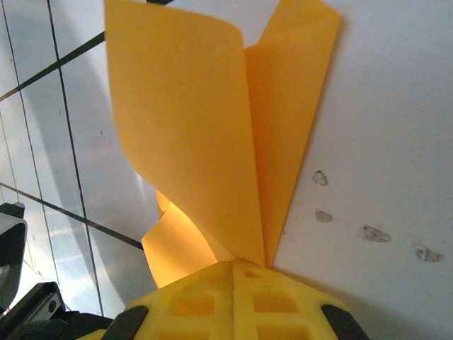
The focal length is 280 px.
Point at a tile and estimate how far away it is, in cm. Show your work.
Location: (120, 200)
Edge pixels: (90, 50), (126, 235)
Apparent size = sqrt((126 - 90)**2 + (235 - 50)**2) = 188 px
Physical size ~ 9.5 cm
Distance from the camera = focal length * physical size / apparent size = 280 * 9.5 / 188 = 14.1 cm
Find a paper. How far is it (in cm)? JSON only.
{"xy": [214, 116], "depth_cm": 6.7}
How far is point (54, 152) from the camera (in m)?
0.202
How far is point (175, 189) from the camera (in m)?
0.076
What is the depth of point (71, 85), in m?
0.160
